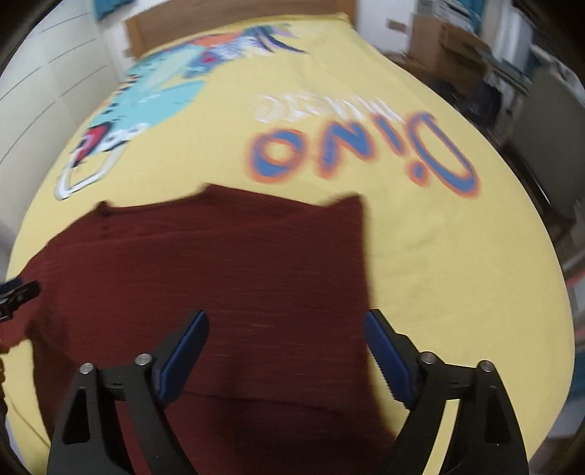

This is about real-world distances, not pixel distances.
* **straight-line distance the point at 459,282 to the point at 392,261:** 0.08 m.
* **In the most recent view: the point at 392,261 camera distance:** 0.20 m.
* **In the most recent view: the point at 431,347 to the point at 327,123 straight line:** 0.32 m.
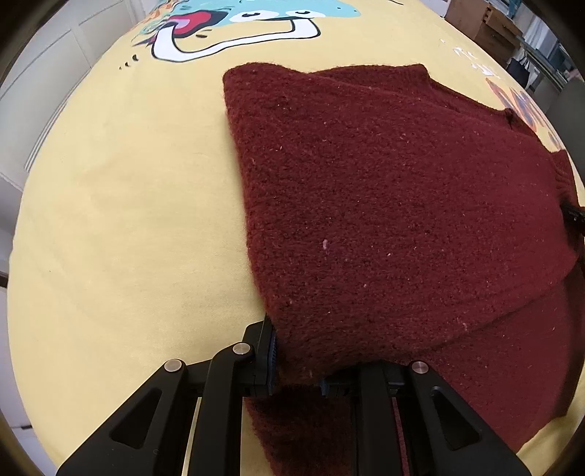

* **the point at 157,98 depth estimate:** 0.16 m.
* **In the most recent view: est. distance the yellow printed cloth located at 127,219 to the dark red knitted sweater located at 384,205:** 0.16 m.
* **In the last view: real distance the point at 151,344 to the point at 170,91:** 0.22 m.
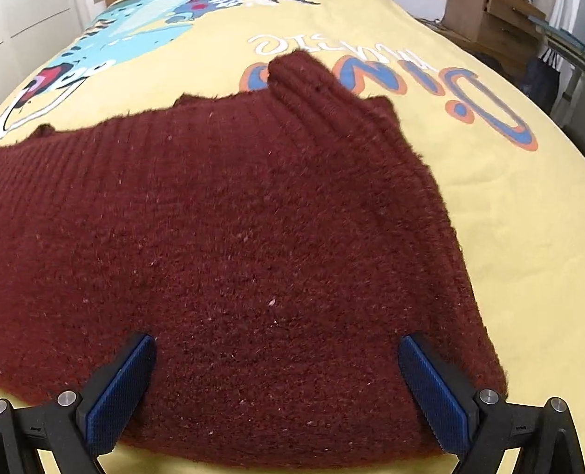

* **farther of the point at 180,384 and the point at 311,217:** The point at 311,217.
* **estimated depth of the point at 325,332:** 0.10 m.
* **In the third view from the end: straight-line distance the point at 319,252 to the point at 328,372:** 0.10 m.
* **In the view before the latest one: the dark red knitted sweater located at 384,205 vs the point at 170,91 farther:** The point at 170,91.
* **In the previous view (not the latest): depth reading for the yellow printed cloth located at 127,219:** 0.12 m.
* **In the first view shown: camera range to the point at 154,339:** 0.16 m.
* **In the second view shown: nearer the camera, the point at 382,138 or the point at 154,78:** The point at 382,138.
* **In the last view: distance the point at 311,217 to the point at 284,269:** 0.03 m.
